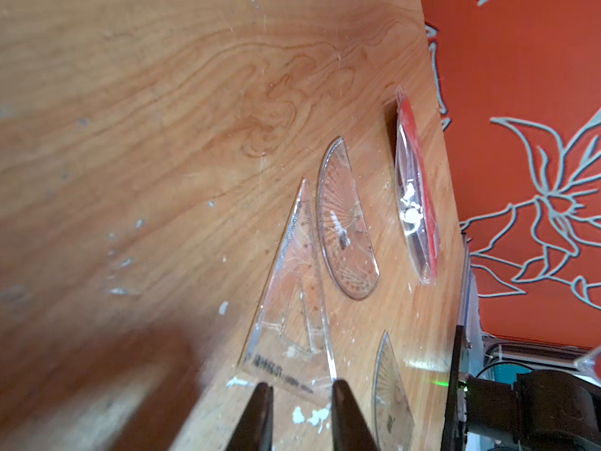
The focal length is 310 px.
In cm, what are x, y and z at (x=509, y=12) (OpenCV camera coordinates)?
(29.7, -28.4, 43.4)

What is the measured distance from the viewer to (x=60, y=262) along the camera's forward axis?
7.0cm

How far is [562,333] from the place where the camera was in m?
0.635

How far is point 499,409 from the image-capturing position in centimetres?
37.9

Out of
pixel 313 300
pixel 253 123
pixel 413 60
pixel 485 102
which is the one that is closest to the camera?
pixel 253 123

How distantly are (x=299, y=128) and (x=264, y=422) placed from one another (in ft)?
0.390

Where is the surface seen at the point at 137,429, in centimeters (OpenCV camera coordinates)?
(-4.3, 5.0, 8.2)

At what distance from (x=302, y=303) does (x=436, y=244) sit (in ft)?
0.759

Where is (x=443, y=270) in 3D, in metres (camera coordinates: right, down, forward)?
(0.190, 0.055, 0.410)

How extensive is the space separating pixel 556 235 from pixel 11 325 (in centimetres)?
70.7

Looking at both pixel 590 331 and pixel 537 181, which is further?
pixel 590 331

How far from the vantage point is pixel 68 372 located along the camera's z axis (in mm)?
71

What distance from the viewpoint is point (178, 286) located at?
0.309 ft

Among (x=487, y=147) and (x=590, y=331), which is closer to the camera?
(x=487, y=147)

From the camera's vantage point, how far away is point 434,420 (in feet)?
1.061

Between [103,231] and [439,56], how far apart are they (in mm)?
565

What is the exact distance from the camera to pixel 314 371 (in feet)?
0.496

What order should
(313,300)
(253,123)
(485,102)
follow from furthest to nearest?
(485,102)
(313,300)
(253,123)

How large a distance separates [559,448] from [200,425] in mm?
415

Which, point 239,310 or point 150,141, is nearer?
point 150,141

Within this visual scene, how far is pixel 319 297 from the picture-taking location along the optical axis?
160mm

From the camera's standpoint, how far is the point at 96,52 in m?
0.079

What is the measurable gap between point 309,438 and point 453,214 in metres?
0.437
